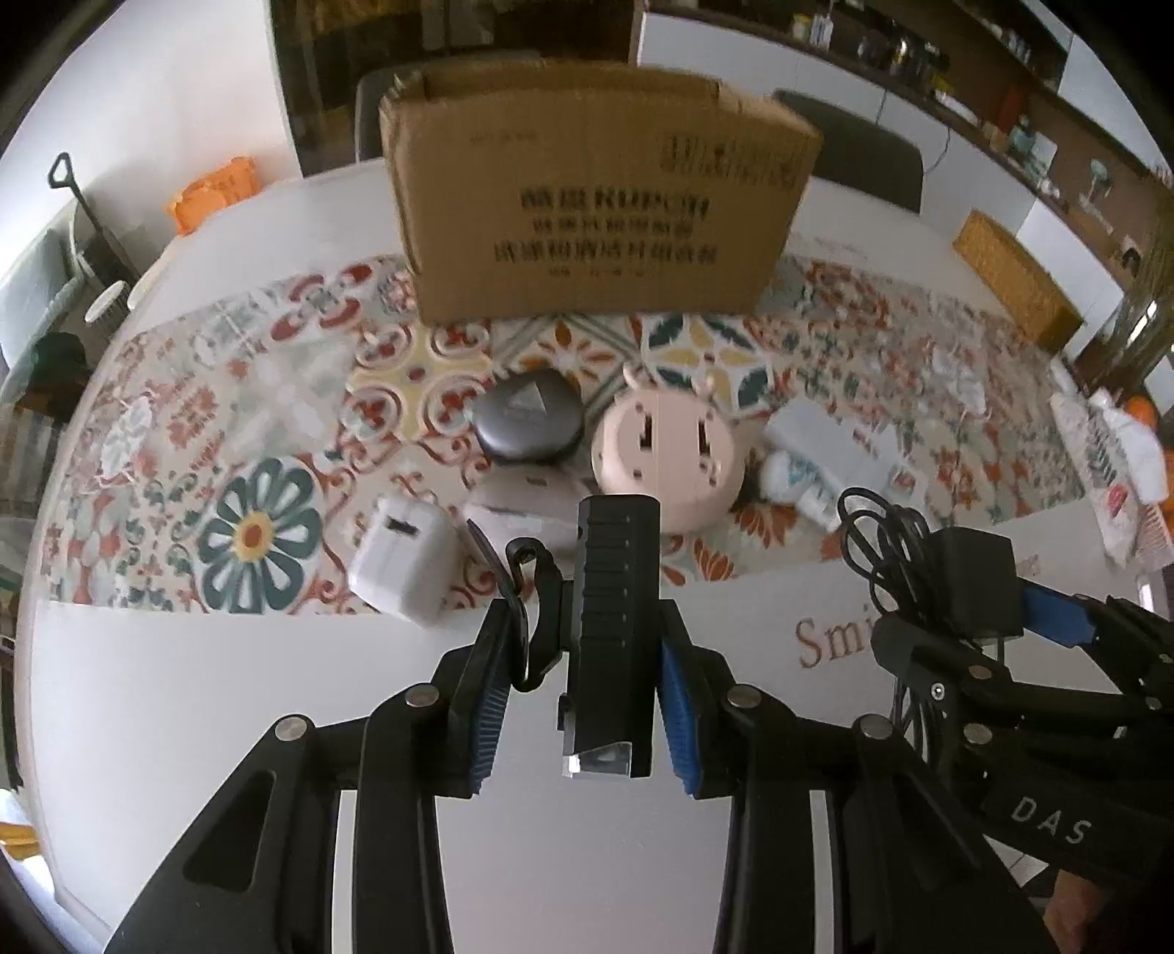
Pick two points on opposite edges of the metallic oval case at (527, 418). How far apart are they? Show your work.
Actual span: about 5.2 cm
Edge pixels: (475, 432), (583, 405)
Span in the image = sqrt((583 - 475)^2 + (432 - 405)^2) = 111 px
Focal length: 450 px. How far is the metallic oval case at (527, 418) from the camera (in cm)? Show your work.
Distance = focal length * actual span / span in the image = 450 * 5.2 / 111 = 21.1 cm
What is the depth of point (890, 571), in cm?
11.9
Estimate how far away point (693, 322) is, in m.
0.283
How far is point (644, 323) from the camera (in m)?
0.278
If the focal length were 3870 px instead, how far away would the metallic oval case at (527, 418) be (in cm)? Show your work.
Distance = focal length * actual span / span in the image = 3870 * 5.2 / 111 = 181.3 cm
